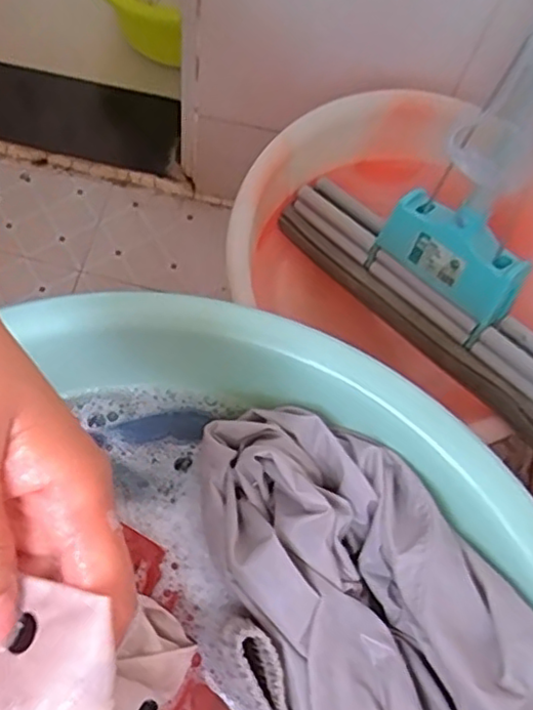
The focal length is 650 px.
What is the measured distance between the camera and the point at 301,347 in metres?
0.39

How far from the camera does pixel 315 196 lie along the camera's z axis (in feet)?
2.55

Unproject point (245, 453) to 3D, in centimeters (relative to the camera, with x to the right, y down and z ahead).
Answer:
(-1.3, 5.4, 34.8)

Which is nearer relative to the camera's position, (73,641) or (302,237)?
(73,641)

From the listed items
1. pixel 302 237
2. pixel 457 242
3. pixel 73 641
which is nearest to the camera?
pixel 73 641

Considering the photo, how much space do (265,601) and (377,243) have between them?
47.8 centimetres

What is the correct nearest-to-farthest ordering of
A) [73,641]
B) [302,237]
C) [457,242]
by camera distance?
[73,641] → [457,242] → [302,237]

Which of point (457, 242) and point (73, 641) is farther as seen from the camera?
point (457, 242)

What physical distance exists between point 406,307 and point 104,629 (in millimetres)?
610

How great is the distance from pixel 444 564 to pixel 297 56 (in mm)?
767

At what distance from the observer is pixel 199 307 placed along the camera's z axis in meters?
0.38

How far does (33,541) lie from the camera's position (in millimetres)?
176

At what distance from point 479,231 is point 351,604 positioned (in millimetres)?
414

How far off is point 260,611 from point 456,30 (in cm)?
68.4

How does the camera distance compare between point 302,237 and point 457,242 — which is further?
point 302,237

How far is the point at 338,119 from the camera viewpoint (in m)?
0.74

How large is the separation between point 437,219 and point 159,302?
373 mm

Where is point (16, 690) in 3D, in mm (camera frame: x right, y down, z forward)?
(-65, 89, 156)

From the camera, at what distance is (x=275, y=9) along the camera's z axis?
0.89m

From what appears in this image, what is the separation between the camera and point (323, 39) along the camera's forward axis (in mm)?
888

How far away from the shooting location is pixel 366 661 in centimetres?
33.6

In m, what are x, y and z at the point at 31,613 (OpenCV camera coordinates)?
(-0.066, 0.073, 0.170)

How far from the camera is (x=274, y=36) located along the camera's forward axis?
0.92m
